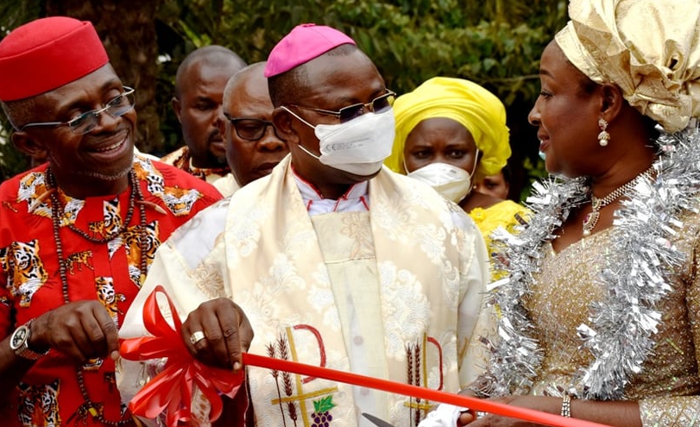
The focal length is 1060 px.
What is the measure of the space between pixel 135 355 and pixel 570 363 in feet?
4.06

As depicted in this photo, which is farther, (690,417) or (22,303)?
(22,303)

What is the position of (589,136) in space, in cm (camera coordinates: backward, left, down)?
(-297, -67, -22)

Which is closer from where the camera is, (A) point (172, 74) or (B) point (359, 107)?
(B) point (359, 107)

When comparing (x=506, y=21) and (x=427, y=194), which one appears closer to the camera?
(x=427, y=194)

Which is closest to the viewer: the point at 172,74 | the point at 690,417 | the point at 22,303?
the point at 690,417

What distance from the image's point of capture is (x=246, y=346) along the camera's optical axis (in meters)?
2.95

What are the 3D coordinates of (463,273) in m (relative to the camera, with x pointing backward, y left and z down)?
(-3.46, -0.37, 0.19)

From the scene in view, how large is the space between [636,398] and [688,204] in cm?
54

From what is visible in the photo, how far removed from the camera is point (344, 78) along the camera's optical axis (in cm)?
342

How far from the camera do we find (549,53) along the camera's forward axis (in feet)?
9.98

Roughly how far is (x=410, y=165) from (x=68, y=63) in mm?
1995

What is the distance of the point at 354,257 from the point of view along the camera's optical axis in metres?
3.40

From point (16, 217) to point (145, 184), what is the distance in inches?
17.5

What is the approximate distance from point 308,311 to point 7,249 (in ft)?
3.28

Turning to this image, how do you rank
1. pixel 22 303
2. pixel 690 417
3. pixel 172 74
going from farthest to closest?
pixel 172 74
pixel 22 303
pixel 690 417

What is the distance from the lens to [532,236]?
3244 millimetres

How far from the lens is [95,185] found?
3555 millimetres

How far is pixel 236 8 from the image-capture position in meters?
9.47

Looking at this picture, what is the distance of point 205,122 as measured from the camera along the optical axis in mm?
5746

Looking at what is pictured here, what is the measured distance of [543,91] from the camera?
3072 millimetres

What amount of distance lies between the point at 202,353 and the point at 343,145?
0.85 metres

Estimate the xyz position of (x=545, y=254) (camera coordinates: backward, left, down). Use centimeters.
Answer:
(-320, -59, 12)
